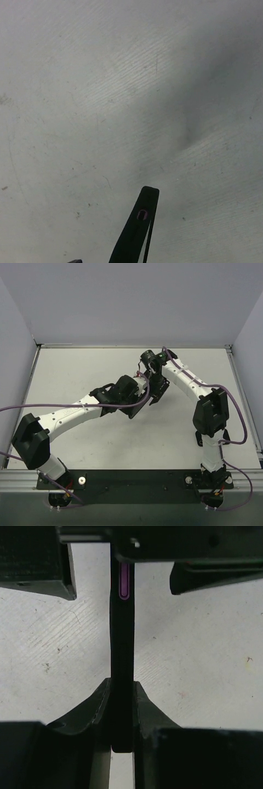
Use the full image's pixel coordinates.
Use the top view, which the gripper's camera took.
Query: Say whether the point at (x=65, y=16) sits closer to the lens than the point at (x=2, y=135) does. (Y/N)
Result: Y
Query: What is the distance between the camera and the point at (x=100, y=37)? Tell me briefly.
Result: 18.6 centimeters.
Query: Estimate the true distance between the point at (x=114, y=36) and the point at (x=119, y=15). Tell me briefly.
Result: 1.7 centimeters or so.
Query: Estimate the real-world distance between the point at (x=65, y=16) and the point at (x=100, y=41). Tell me briefly.
Result: I'd say 3.6 centimeters.
Query: Give me the depth of the point at (x=114, y=36). Tell me briefly.
Result: Around 18.4 centimeters.
Query: How far is the point at (x=138, y=10) away from the point at (x=2, y=135)? Tell me briefly.
Result: Looks like 20.4 centimeters.
